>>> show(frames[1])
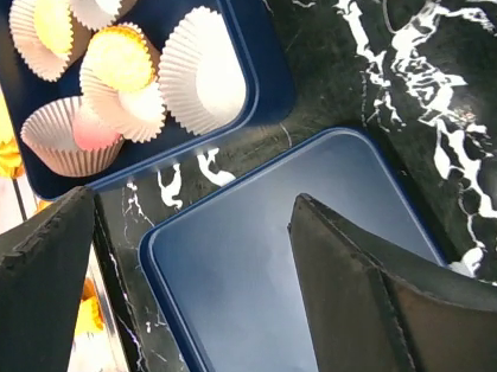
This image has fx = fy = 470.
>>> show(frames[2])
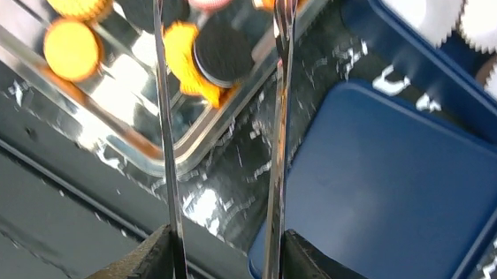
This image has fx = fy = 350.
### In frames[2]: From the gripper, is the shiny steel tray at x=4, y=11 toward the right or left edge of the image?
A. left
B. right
A

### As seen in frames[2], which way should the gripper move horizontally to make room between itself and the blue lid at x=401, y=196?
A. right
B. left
B

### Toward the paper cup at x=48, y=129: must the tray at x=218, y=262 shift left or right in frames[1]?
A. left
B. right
A

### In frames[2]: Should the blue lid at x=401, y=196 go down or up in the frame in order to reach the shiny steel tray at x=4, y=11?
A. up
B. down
A

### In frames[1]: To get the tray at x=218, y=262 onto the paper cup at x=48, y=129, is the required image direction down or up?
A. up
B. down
A

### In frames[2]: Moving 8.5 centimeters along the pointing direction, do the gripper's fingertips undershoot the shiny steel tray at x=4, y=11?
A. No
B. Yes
B

